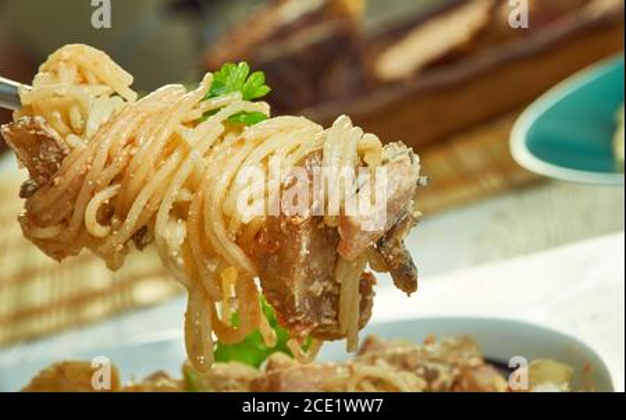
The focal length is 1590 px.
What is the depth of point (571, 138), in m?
0.593
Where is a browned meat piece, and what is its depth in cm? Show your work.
Pixel: (305, 273)
Opposite edges: (303, 163), (324, 338)
Size in pixels = √((324 - 303)² + (338 - 163)²) = 176 px
Real size ≈ 4.1 cm
Distance = focal length · real size / size in pixels = 1590 · 4.1 / 176 = 37.0 cm
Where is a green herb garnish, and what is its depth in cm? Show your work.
Pixel: (255, 342)
Opposite edges: (216, 359), (309, 340)
Size in pixels = √((309 - 216)² + (359 - 340)²) = 95 px
Real size ≈ 2.7 cm
Distance = focal length · real size / size in pixels = 1590 · 2.7 / 95 = 45.2 cm
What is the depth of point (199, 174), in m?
0.370
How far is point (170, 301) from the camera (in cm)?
59.5
